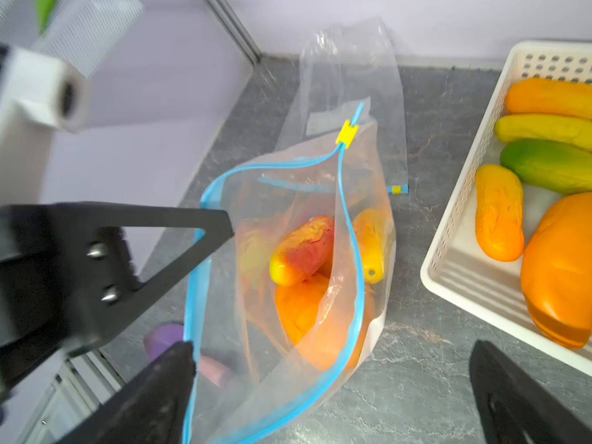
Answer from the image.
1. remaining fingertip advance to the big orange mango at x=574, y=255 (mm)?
about 178 mm
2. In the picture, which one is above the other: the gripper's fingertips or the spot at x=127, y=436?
the gripper's fingertips
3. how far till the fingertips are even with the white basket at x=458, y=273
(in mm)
about 240 mm
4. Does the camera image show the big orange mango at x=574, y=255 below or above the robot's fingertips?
above
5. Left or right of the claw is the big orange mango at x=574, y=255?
right
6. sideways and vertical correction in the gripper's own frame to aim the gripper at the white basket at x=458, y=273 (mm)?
right 169 mm; down 169 mm
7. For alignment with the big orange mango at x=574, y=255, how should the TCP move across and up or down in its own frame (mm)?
right 247 mm; down 94 mm
